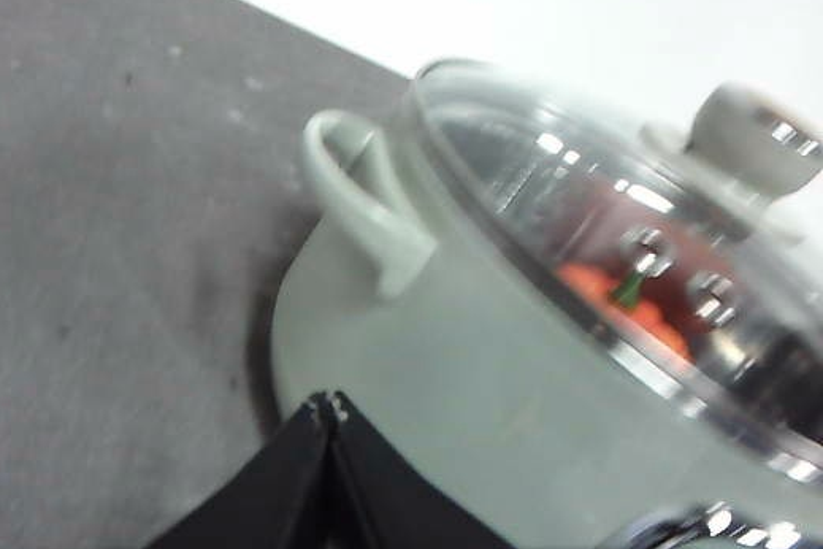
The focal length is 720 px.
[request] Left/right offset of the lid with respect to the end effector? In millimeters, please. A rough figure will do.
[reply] 174 mm to the right to line up with the lid.
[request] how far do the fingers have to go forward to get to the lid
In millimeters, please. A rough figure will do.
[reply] Something like 197 mm.
